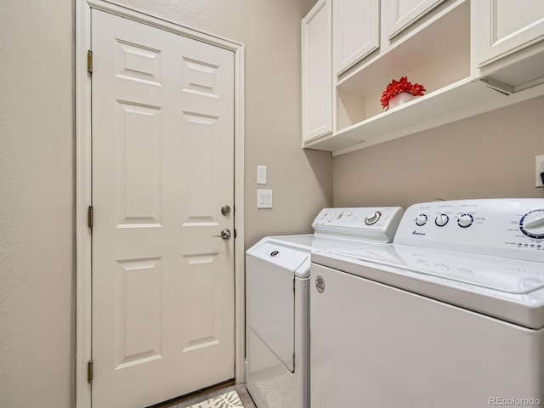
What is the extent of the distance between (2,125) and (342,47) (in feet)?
5.59

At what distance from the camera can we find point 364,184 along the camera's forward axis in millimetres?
1714

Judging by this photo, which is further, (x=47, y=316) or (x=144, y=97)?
(x=144, y=97)

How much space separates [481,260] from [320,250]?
480mm

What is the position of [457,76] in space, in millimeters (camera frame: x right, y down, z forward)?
(898, -614, 1198)

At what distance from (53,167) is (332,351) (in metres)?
1.43

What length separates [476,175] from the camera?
1.15 m

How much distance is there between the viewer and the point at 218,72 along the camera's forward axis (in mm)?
1547

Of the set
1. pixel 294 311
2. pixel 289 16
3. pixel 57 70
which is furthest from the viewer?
pixel 289 16

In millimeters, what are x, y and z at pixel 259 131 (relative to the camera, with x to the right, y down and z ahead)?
(-83, -490, 1672)

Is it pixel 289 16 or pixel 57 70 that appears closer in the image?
pixel 57 70

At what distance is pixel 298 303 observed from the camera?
95cm

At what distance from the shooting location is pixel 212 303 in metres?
1.52

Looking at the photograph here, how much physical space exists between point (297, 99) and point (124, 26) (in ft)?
3.60

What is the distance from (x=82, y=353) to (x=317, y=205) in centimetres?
161

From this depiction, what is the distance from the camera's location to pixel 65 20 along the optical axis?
3.94ft

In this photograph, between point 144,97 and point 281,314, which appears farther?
point 144,97

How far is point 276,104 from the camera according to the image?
1.73m

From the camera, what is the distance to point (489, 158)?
112 centimetres

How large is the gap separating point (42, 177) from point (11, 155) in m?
0.13

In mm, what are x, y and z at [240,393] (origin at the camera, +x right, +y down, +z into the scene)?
(-185, 1103, 1439)

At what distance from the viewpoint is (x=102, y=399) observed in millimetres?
1248

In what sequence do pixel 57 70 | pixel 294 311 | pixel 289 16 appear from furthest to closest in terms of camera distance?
pixel 289 16, pixel 57 70, pixel 294 311
